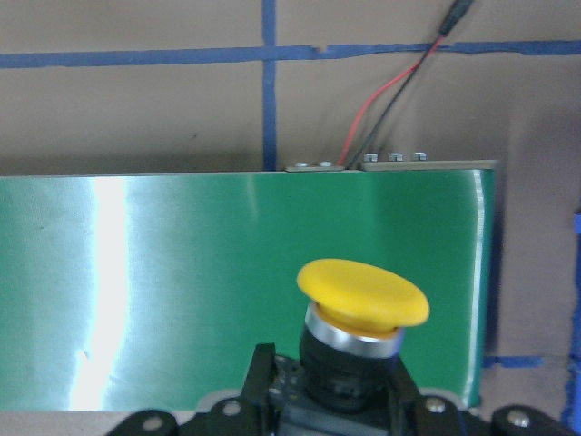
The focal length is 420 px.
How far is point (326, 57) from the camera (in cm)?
33.8
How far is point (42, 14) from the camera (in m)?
0.34
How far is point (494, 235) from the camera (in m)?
0.35
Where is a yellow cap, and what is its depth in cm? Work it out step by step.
Pixel: (361, 299)
Edge pixels: (298, 278), (424, 320)
Size in the image = sqrt((424 - 298)**2 + (320 - 278)**2) = 133 px
True size ~ 4.4 cm
Distance from the camera = focal length * true size / size in the image = 420 * 4.4 / 133 = 13.9 cm
